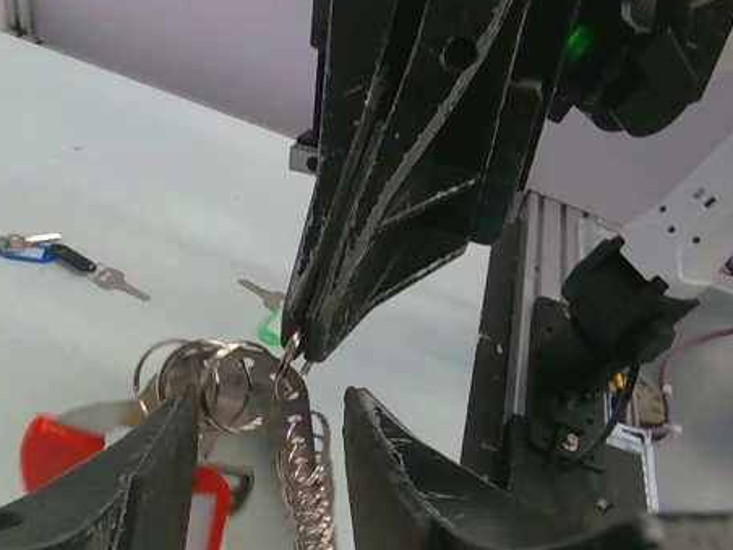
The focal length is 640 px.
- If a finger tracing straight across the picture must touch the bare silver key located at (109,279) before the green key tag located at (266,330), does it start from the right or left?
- left
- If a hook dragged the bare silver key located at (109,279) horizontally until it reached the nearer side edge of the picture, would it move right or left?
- left
